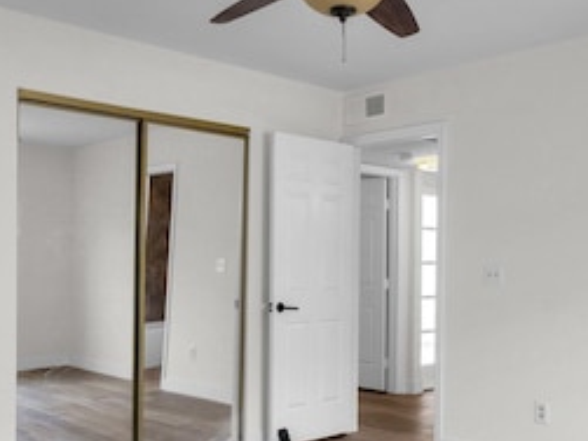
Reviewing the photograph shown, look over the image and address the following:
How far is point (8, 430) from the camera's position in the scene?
371 centimetres

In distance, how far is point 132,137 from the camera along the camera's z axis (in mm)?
4321

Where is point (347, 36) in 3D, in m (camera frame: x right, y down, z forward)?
(0.30, -1.00, 4.16)

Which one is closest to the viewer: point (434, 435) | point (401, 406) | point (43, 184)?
point (43, 184)

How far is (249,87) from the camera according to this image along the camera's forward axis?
488 cm

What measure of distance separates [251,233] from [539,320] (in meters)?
1.87

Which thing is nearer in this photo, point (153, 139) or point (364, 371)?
point (153, 139)

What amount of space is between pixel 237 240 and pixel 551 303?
1.96 m

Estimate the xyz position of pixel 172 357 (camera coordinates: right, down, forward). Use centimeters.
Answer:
(-74, 84, 449)

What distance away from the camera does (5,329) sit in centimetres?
374

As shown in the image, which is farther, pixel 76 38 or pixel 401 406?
pixel 401 406

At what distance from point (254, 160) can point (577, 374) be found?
7.77ft

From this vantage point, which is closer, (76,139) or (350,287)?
(76,139)

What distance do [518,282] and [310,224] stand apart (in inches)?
56.7

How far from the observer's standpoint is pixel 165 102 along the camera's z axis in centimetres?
443

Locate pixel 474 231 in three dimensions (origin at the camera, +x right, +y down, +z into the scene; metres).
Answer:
(1.11, 0.07, 4.56)

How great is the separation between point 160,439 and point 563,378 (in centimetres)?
237

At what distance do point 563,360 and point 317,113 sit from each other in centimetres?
237

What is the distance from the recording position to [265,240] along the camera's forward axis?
4.89 m

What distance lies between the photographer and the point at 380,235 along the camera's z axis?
6.96 meters

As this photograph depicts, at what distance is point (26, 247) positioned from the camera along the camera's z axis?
153 inches

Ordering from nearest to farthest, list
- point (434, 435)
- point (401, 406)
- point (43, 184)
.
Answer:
1. point (43, 184)
2. point (434, 435)
3. point (401, 406)

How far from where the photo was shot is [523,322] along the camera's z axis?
428cm
